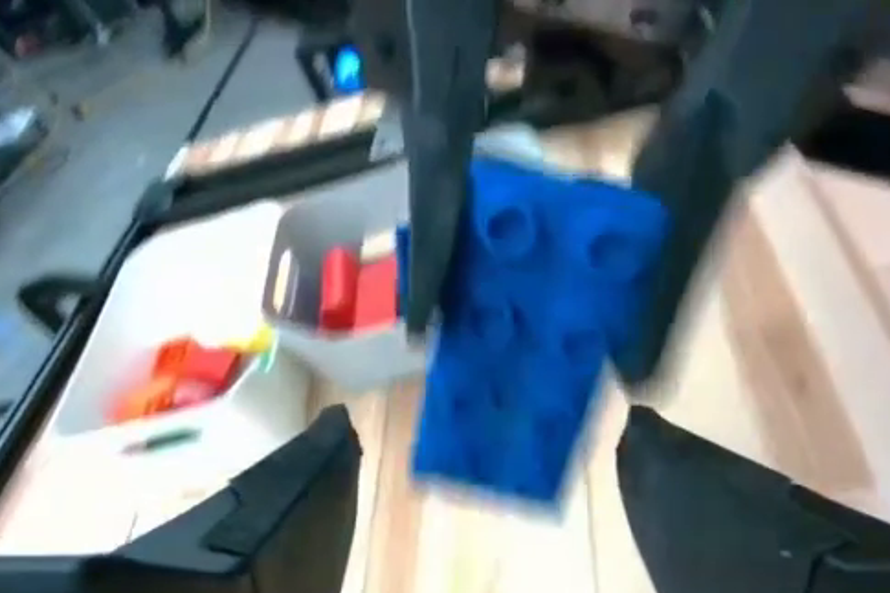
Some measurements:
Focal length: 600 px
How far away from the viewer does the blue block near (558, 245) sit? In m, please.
0.091 m
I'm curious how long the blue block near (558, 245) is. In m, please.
0.052 m
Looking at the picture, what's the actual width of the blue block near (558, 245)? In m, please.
0.027 m
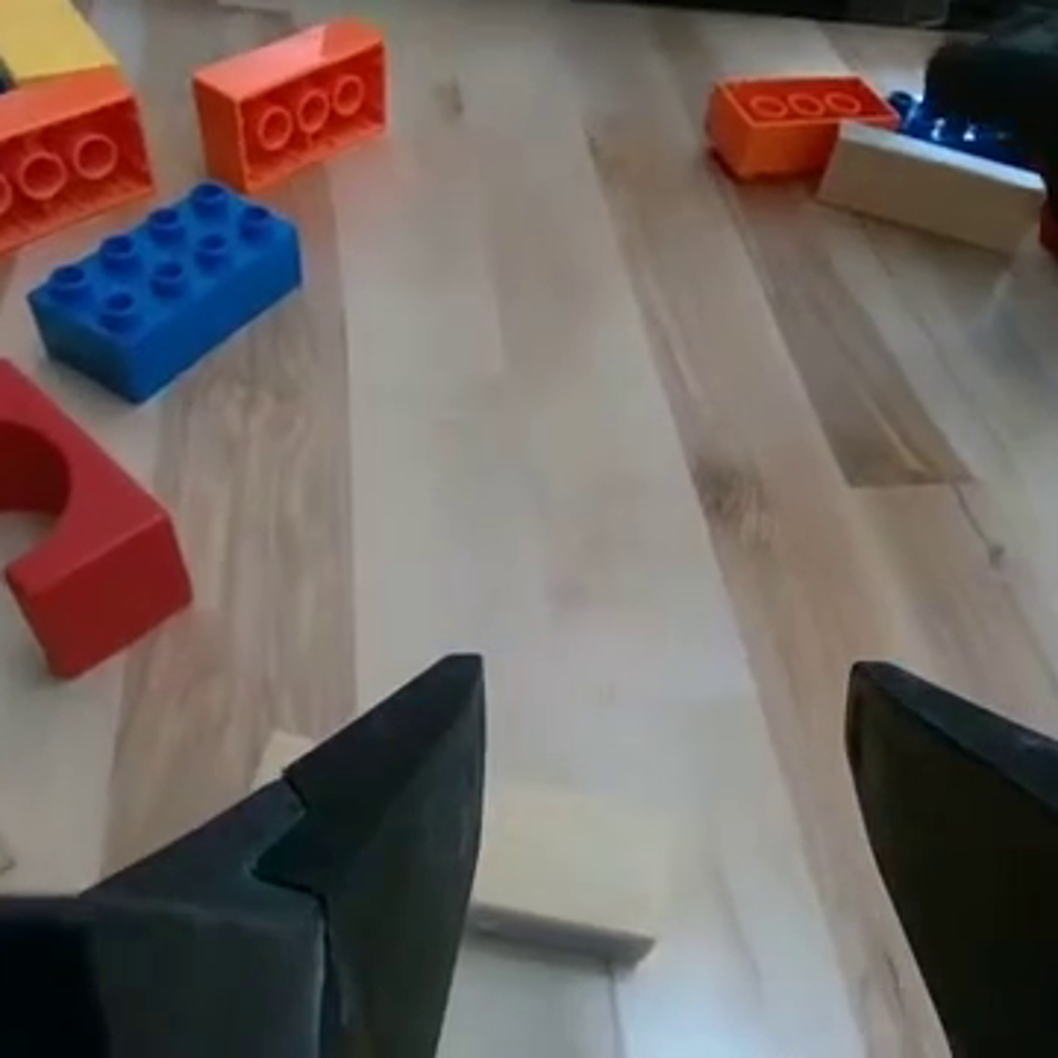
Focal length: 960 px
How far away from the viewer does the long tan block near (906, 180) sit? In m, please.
0.336 m
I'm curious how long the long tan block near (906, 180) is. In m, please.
0.074 m
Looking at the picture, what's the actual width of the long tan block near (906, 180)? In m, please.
0.028 m
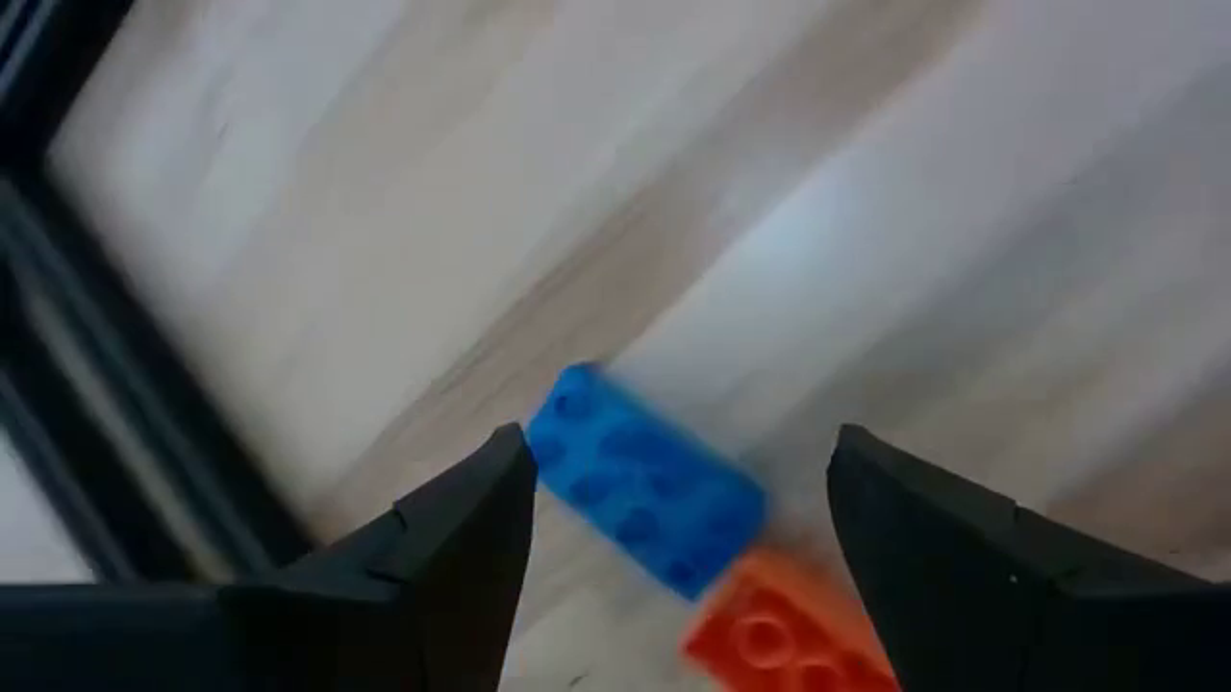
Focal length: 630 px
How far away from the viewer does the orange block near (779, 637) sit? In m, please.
0.149 m
